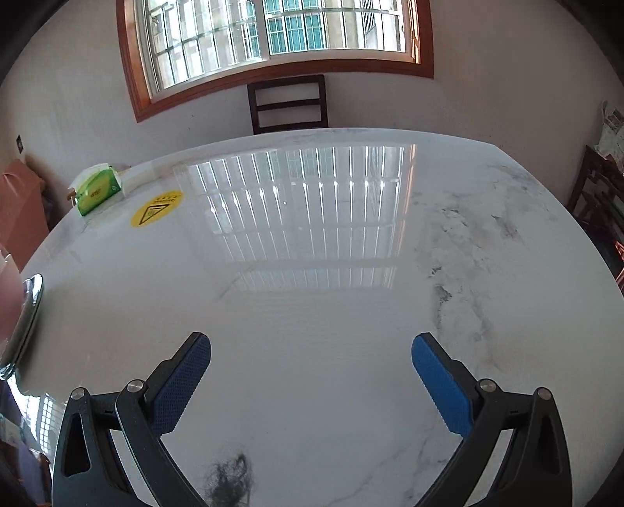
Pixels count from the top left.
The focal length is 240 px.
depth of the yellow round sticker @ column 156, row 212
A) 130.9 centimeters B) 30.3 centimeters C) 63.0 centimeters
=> B
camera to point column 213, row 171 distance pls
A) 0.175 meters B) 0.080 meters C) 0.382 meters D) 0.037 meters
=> C
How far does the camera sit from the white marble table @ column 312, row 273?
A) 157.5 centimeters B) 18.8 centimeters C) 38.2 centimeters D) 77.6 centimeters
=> B
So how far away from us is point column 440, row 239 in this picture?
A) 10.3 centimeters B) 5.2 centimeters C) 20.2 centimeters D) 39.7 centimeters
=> C
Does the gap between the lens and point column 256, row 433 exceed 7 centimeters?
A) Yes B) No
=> A
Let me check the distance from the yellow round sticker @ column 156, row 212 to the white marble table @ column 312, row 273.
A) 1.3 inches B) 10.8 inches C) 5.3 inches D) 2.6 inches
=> B
